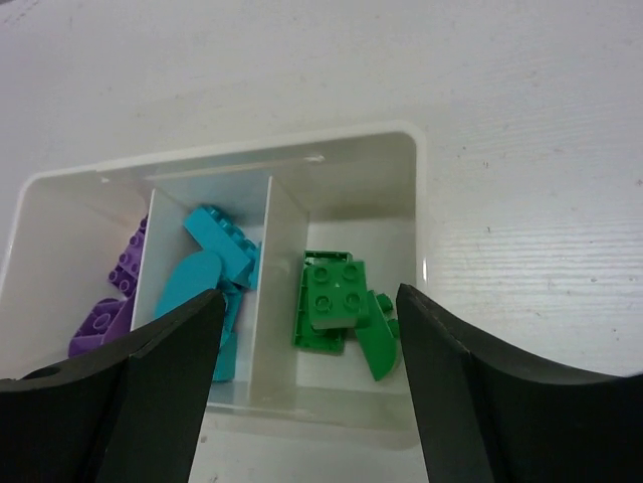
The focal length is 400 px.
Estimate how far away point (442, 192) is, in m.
0.266
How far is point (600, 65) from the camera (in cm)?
25.3
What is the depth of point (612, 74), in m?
0.250
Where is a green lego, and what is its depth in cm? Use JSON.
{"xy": [338, 306], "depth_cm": 22.2}
